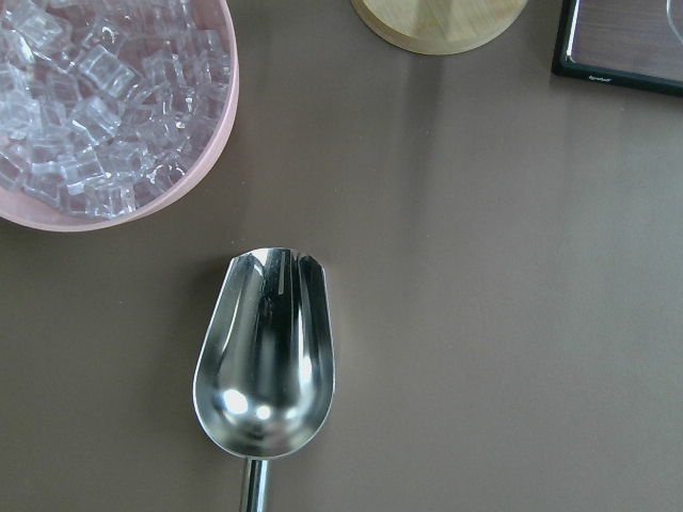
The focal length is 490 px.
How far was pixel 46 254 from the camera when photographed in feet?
1.278

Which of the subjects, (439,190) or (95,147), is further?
(439,190)

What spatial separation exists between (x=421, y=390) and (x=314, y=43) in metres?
0.283

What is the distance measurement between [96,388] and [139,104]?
8.65 inches

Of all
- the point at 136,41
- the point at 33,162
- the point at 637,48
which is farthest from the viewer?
the point at 637,48

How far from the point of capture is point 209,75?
1.080 feet

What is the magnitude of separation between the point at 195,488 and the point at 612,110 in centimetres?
43.2

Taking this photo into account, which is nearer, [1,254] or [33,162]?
[33,162]

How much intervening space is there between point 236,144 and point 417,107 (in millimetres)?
145

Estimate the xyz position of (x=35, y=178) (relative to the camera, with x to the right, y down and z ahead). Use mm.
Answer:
(-201, -50, 323)

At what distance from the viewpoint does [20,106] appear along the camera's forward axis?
32.3 cm

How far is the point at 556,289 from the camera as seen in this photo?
37.6 cm

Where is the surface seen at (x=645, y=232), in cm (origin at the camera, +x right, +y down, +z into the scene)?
(23.0, -1.7, 37.5)

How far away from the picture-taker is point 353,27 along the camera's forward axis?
1.272ft

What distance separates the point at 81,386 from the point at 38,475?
77mm

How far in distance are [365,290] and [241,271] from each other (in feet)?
0.311

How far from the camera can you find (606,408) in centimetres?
37.1

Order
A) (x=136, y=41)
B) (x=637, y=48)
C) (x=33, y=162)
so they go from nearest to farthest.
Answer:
(x=33, y=162), (x=136, y=41), (x=637, y=48)

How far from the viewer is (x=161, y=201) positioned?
0.290 m

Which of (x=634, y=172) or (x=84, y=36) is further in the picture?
(x=634, y=172)

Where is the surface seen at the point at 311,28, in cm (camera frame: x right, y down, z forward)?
(-2.5, -17.8, 38.8)

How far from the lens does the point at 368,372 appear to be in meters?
0.379

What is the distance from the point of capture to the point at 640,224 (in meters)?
0.375
